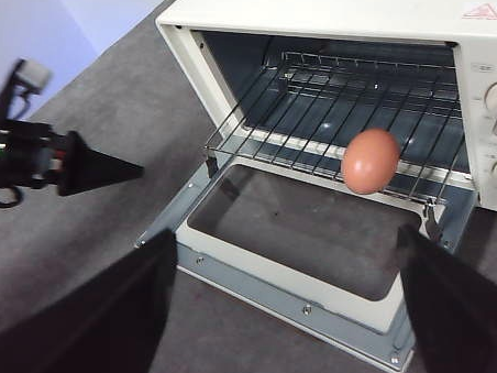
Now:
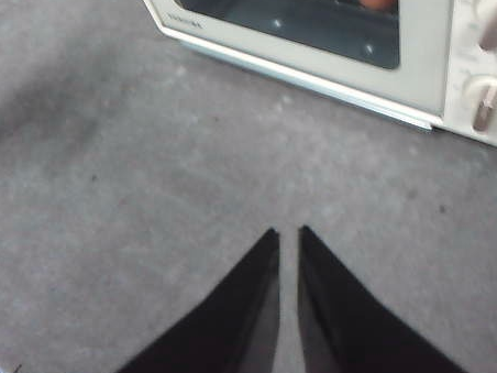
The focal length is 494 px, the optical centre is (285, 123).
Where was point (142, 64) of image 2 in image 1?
[211, 171]
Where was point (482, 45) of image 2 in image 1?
[495, 133]
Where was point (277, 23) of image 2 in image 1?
[326, 126]
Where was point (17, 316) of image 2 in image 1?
out of view
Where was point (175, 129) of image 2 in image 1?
[242, 226]
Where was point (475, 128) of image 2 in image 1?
out of view
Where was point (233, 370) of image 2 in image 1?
on the gripper
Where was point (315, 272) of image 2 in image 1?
on the gripper
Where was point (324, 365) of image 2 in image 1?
on the gripper
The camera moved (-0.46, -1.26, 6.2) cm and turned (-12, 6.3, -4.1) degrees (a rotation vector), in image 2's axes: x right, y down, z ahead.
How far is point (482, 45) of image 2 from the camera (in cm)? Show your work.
Match in image 1: (495, 133)
Lens distortion: small
Without the rotation = (495, 133) rotated by (12, -6.3, 4.1) degrees = (438, 43)
Shift in x = 438 - 482 = -44 px
Pixels from centre = 438 - 285 = 153 px
Depth = (focal length * move right - pixels from centre * move ahead) / shift = (494 * (-0.46) - 153 * 6.2) / (-44) = (-227.24 - 948.6) / (-44) = -1175.84 / (-44) = 26.7 cm
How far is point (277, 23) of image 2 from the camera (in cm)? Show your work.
Match in image 1: (326, 126)
Lens distortion: small
Without the rotation = (326, 126) rotated by (12, -6.3, 4.1) degrees = (275, 22)
Shift in x = 275 - 277 = -2 px, too small to triangulate
Depth: about 41.3 cm
